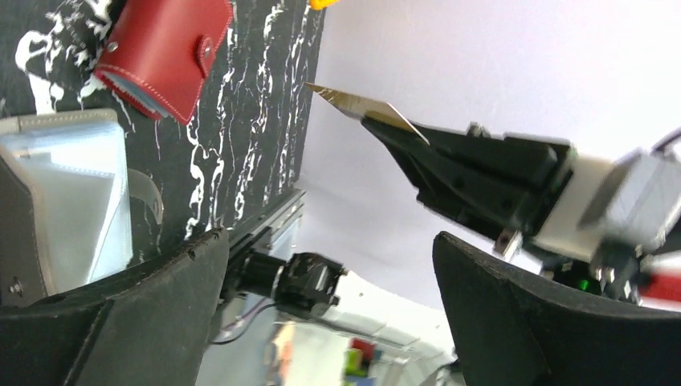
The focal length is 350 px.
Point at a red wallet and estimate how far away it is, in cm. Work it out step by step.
Pixel: (156, 59)
Edge pixels: (114, 28), (210, 67)
Span in the image = √((210 − 114)² + (67 − 28)²) = 104 px
Physical span ≈ 6.8 cm
Distance = focal length × physical span ÷ span in the image = 350 × 6.8 ÷ 104 = 22.9 cm
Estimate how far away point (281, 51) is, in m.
0.480
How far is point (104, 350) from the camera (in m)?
0.070
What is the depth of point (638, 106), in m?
0.574
